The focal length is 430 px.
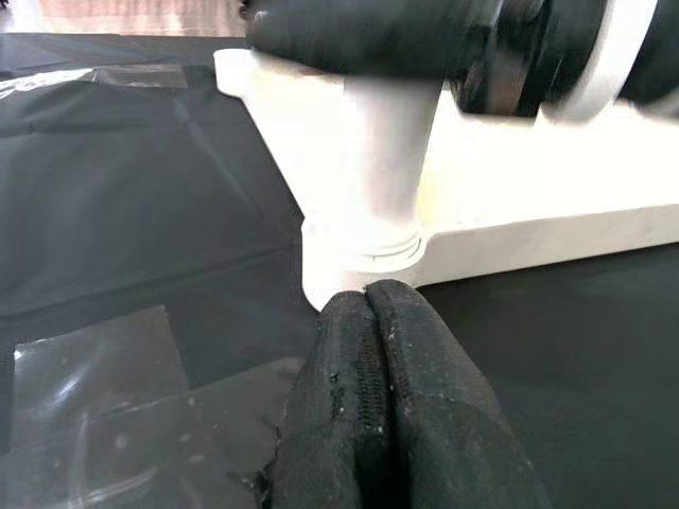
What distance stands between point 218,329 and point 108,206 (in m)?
0.12

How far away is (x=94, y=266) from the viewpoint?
21.0cm

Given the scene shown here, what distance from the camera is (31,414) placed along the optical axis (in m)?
0.15

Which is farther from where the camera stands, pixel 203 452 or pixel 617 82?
pixel 203 452

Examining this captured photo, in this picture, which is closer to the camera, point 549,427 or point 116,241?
point 549,427

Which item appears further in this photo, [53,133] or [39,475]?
[53,133]

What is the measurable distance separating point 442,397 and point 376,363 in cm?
1.2

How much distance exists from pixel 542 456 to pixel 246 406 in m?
0.11

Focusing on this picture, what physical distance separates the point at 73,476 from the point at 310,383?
0.12 m

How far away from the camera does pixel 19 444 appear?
140 millimetres

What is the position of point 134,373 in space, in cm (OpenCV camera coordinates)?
(-8.1, 4.5, 16.5)

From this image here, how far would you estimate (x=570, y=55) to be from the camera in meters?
0.10

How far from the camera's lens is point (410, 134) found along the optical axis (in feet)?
0.46

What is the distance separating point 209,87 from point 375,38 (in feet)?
1.21

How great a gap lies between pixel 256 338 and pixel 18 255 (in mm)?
130

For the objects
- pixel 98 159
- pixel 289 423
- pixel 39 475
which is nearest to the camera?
pixel 289 423

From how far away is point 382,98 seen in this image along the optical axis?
0.13 meters

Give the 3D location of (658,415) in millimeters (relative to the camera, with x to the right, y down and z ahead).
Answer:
(130, 65, 178)

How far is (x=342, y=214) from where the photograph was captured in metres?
0.16

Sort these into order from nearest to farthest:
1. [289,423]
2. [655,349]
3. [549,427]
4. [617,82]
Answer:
[289,423]
[617,82]
[549,427]
[655,349]

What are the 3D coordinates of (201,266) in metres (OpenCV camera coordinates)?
(-0.073, 0.005, 0.218)

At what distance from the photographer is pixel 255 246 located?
0.773 ft

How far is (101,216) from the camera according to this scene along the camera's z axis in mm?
242
